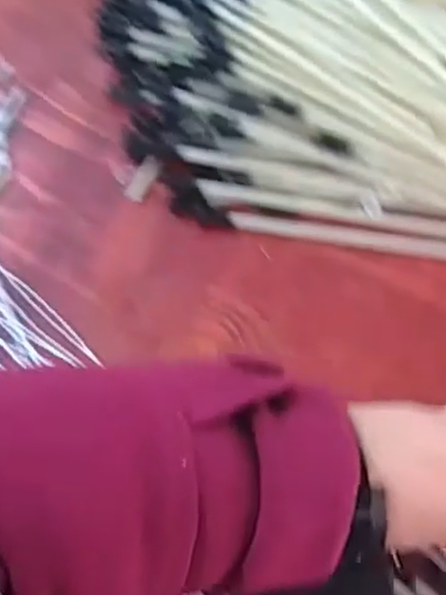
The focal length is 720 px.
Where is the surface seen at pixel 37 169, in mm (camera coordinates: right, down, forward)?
(-121, -83, 460)

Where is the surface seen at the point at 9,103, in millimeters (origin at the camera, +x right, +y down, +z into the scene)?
(-148, -134, 481)

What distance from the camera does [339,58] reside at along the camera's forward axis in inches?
17.29

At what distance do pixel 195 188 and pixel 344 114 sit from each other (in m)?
0.103

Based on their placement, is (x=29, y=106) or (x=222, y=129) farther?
(x=29, y=106)

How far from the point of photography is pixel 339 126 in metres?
0.434

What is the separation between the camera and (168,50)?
0.446 m

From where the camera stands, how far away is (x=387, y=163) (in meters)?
0.435

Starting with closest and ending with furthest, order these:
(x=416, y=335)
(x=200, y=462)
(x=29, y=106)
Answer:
(x=200, y=462) → (x=416, y=335) → (x=29, y=106)

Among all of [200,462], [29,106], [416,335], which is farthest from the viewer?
[29,106]

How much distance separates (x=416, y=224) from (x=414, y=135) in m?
0.055

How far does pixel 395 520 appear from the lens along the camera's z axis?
0.290 m

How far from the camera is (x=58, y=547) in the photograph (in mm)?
244

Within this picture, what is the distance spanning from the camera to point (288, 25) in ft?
1.452

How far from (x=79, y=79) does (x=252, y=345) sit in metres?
0.228

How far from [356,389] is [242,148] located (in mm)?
158

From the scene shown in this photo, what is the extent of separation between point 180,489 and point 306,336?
0.604 ft

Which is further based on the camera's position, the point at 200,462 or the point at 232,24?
the point at 232,24

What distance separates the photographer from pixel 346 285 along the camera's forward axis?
1.423 feet

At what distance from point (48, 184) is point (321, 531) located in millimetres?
283

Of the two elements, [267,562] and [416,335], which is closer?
[267,562]

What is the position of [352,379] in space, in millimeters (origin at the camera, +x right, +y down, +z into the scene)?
(73, 46, 418)

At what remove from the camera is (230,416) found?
10.84 inches
